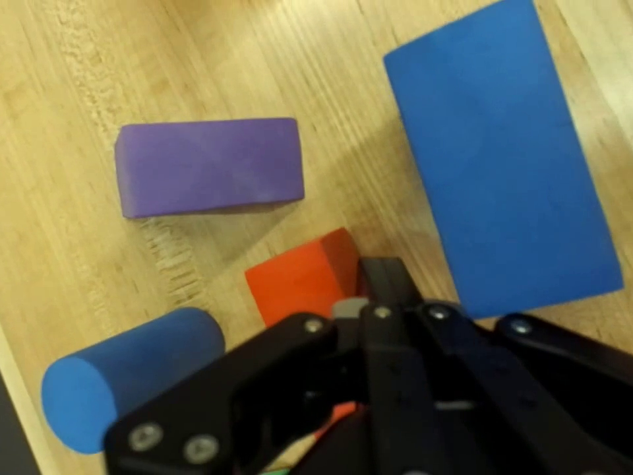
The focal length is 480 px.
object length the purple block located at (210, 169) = 3.1 inches.
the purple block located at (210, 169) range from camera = 7.9 inches.
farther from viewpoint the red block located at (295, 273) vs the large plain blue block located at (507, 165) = The red block.
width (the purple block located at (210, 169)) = 1.5 inches.
